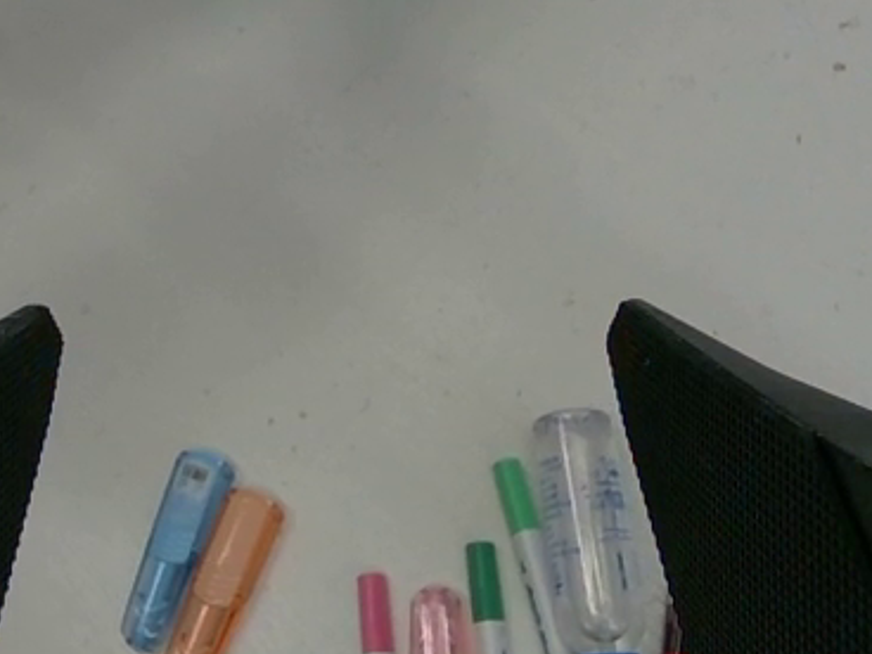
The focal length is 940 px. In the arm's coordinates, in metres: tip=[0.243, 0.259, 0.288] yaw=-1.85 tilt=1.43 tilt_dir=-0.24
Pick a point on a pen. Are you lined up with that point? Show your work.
Pen: pixel (484, 586)
Going straight down, the gripper lands at: (499, 576)
Error right in the picture: about -0.006 m
Error up in the picture: about -0.004 m
Picture right, in the arm's axes = (cos(yaw), sin(yaw)) = (cos(-1.85), sin(-1.85)) = (-0.276, -0.961)
Picture up, in the arm's axes = (-sin(yaw), cos(yaw)) = (0.961, -0.276)
Move = error right * picture right + error up * picture up = -0.006 * (-0.276, -0.961) + (-0.004) * (0.961, -0.276) = (-0.002, 0.007) m
Goal = tip + move = (0.243, 0.259) + (-0.002, 0.007) = (0.241, 0.266) m
Distance to move = sqrt((-0.002)^2 + 0.007^2) = 0.007 m
Lined up (within 0.02 m)? 0.007 < 0.02, so yes
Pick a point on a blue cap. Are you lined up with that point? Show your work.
Blue cap: pixel (200, 479)
Going straight down, the gripper lands at: (499, 576)
Error right in the picture: about -0.129 m
Error up in the picture: about 0.044 m
Picture right, in the arm's axes = (cos(yaw), sin(yaw)) = (cos(-1.85), sin(-1.85)) = (-0.276, -0.961)
Picture up, in the arm's axes = (-sin(yaw), cos(yaw)) = (0.961, -0.276)
Move = error right * picture right + error up * picture up = -0.129 * (-0.276, -0.961) + 0.044 * (0.961, -0.276) = (0.078, 0.112) m
Goal = tip + move = (0.243, 0.259) + (0.078, 0.112) = (0.321, 0.371) m
Distance to move = sqrt(0.078^2 + 0.112^2) = 0.136 m
Lined up (within 0.02 m)? 0.136 >= 0.02, so no
